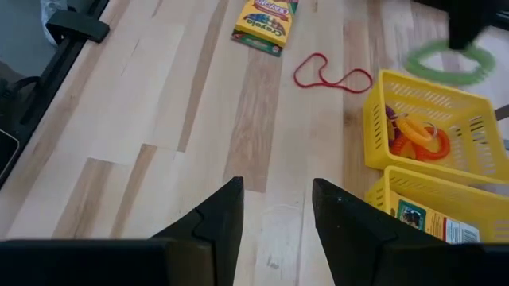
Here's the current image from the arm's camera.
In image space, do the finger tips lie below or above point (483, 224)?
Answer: The finger tips appear above point (483, 224) in the image.
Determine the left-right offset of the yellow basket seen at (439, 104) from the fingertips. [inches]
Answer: The left-right offset of the yellow basket seen at (439, 104) with respect to the end effector is 8.8 in to the right.
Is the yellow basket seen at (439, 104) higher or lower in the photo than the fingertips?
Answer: The yellow basket seen at (439, 104) is higher in the photo.
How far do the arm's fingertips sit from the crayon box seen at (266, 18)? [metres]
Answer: The distance separating the crayon box seen at (266, 18) from the fingertips is 0.311 m.
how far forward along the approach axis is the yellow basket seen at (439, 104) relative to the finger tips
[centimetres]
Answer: In the pointing direction, the distance still to close between the jaws and the yellow basket seen at (439, 104) is 22.7 cm.
